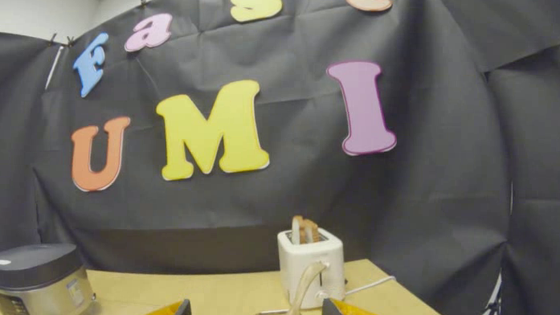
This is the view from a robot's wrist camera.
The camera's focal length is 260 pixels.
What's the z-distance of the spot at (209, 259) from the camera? 74.3 centimetres
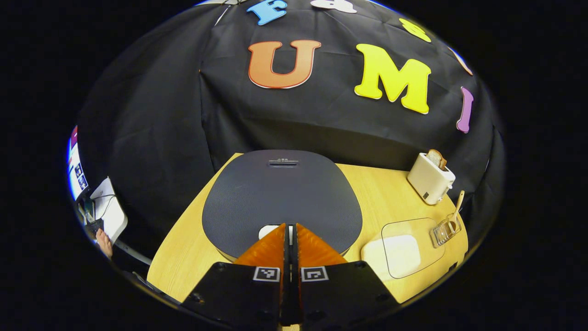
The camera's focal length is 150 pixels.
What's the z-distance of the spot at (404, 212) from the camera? 35.3 centimetres
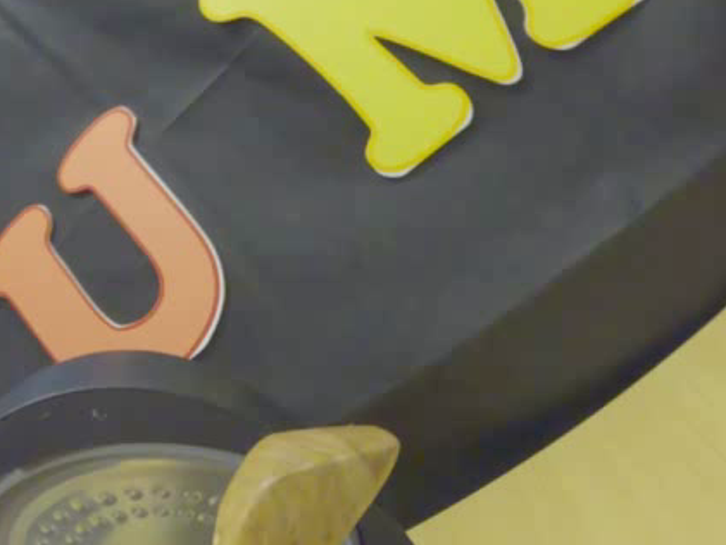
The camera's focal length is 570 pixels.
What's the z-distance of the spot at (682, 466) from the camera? 43.0 centimetres
